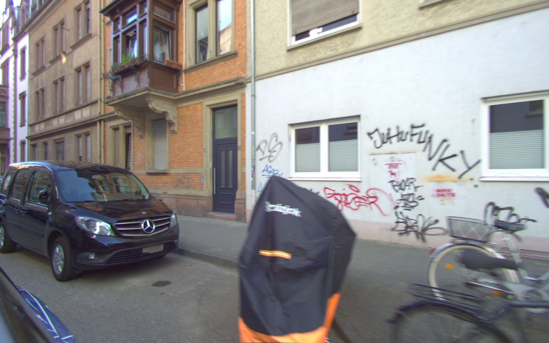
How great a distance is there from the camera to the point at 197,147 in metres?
9.17

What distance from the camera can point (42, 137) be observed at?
1809 centimetres

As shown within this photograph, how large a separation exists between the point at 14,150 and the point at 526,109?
2997cm

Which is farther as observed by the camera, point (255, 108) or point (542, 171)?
point (255, 108)

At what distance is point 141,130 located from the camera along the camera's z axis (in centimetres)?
1110

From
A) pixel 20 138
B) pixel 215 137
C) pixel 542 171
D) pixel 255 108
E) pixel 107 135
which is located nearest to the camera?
pixel 542 171

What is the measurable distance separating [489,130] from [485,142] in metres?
0.20

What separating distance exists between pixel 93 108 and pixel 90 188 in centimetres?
972

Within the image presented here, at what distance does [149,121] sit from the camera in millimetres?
10952

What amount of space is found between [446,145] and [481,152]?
0.53 m

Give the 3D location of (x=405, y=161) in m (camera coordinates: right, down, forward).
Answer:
(2.62, -0.18, 5.53)

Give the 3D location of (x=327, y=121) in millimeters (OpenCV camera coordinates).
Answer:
(1338, -1111, 6616)

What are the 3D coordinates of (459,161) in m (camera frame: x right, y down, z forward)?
(3.32, -0.15, 5.00)

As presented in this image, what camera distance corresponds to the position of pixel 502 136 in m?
4.81

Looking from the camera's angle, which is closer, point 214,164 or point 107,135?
point 214,164

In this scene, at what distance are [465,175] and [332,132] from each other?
680cm

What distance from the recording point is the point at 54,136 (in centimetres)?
1695

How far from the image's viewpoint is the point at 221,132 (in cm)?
945

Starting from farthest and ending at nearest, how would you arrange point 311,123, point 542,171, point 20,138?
point 20,138, point 311,123, point 542,171

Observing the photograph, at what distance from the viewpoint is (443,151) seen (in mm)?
5099

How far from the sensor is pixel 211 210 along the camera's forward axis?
350 inches

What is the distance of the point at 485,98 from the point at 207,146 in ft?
22.7

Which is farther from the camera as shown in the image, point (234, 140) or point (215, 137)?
point (215, 137)
